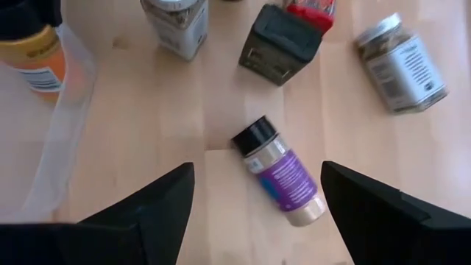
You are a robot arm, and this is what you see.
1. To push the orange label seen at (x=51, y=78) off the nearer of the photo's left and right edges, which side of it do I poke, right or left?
Right
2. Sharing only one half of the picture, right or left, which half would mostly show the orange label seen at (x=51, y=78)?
Left
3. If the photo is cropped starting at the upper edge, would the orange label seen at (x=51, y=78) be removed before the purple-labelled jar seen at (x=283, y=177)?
Yes
